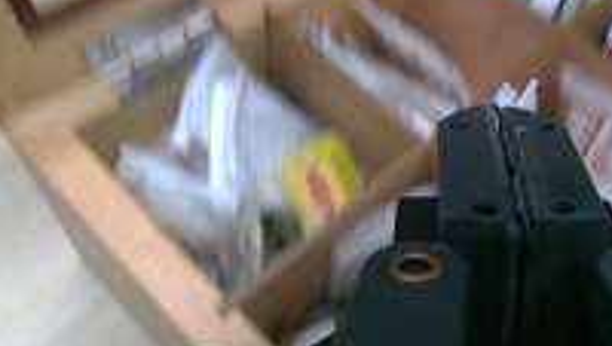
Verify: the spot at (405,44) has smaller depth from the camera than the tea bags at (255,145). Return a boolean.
false
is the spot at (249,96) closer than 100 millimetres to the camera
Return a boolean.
false
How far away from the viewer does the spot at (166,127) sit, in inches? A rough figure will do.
Close to 8 inches.
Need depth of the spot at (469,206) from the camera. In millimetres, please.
Around 84 millimetres.
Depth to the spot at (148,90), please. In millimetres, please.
Estimated at 202 millimetres.
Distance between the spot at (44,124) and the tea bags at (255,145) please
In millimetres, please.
About 55 millimetres apart.
